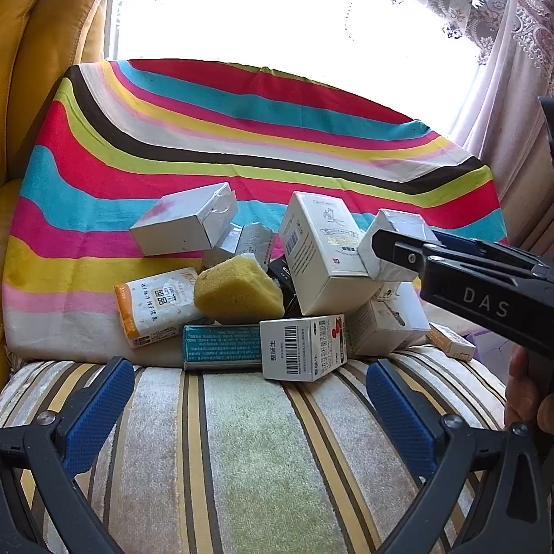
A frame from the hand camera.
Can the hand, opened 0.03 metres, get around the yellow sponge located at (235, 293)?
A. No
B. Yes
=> A
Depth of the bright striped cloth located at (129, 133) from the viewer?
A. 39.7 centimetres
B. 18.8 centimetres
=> A
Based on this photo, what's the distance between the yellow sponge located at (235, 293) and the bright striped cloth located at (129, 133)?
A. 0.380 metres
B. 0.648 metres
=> A
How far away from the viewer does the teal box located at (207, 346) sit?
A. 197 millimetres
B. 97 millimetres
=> A
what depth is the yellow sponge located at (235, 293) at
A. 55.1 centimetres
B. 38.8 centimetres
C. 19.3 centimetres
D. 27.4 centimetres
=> C
